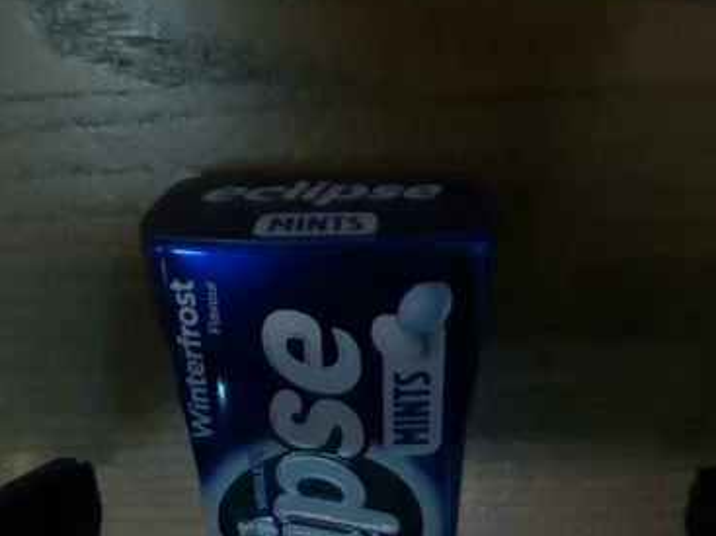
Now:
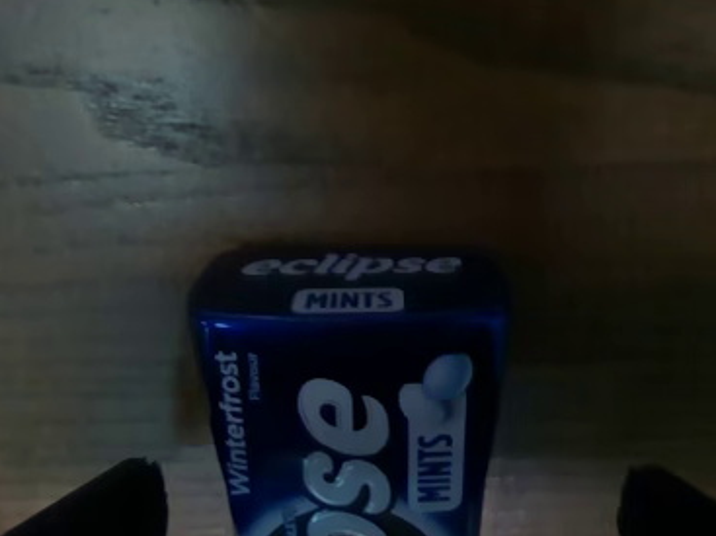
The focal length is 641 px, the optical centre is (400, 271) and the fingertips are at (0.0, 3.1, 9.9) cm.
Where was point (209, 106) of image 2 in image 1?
[166, 16]
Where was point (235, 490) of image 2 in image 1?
[197, 432]
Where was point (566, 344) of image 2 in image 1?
[556, 283]
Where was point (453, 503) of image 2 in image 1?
[432, 446]
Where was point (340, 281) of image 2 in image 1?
[308, 206]
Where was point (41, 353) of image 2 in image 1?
out of view
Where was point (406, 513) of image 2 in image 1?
[382, 457]
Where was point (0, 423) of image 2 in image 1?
out of view
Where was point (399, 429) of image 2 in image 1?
[373, 365]
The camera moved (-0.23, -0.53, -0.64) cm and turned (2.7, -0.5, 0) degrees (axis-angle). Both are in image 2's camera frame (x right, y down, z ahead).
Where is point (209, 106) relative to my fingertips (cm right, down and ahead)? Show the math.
Match in image 1: (166, 16)
Lens distortion: small
Without the rotation = (166, 16) rotated by (-2.7, 0.5, 0) degrees = (176, 51)
Shift in y = 51 - 106 = -55 px
Pixels from centre = 51 - 271 = -220 px
Depth = (focal length · move down - pixels from centre · move ahead) / shift = (641 · (-0.53) - (-220) · (-0.64)) / (-55) = (-339.73 - 140.8) / (-55) = -480.53 / (-55) = 8.7 cm
Right of the camera = (x - centre x) · depth / focal length = (209 - 400) · 8.7 / 641 = -2.6 cm
Down from the camera = (y - centre y) · depth / focal length = (106 - 271) · 8.7 / 641 = -2.2 cm
From the fingertips = (right, down, depth) - fingertips = (-2.6, -2.2, 8.7) - (0.0, 3.1, 9.9) = (-2.6, -5.3, -1.2) cm
Would closing now pinch that exact spot? no
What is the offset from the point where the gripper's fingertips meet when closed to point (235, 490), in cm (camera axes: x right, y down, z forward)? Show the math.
Match in image 1: (197, 432)
Lens distortion: small
Without the rotation = (197, 432) rotated by (-2.7, 0.5, 0) degrees = (201, 464)
Shift in x = 201 - 235 = -34 px
Pixels from centre = 201 - 400 = -199 px
Depth = (focal length · move right - pixels from centre · move ahead) / shift = (641 · (-0.23) - (-199) · (-0.64)) / (-34) = (-147.43 - 127.36) / (-34) = -274.79 / (-34) = 8.1 cm
Right of the camera = (x - centre x) · depth / focal length = (235 - 400) · 8.1 / 641 = -2.1 cm
Down from the camera = (y - centre y) · depth / focal length = (490 - 271) · 8.1 / 641 = 2.8 cm
From the fingertips = (right, down, depth) - fingertips = (-2.1, 2.8, 8.1) - (0.0, 3.1, 9.9) = (-2.1, -0.3, -1.8) cm
Would closing now pinch that exact spot? maybe
